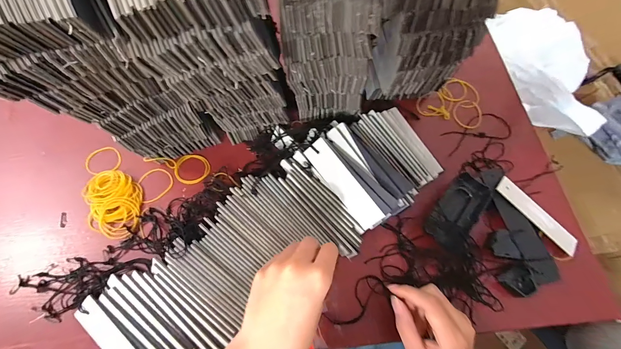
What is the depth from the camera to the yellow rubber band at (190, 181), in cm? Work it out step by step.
Opposite edges: (173, 169), (210, 169)
Real span parallel to the image plane ≈ 5.3 cm
Span in the image = 210 − 173 = 37 px
Focal length ≈ 280 px
Depth = focal length × real span ÷ span in the image = 280 × 5.3 ÷ 37 = 40.1 cm
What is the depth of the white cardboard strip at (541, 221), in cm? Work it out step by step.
Opposite edges: (499, 181), (575, 249)
Real span parallel to the image plane ≈ 14.0 cm
Span in the image = √((575 − 499)² + (249 − 181)²) = 102 px
Depth = focal length × real span ÷ span in the image = 280 × 14.0 ÷ 102 = 38.4 cm
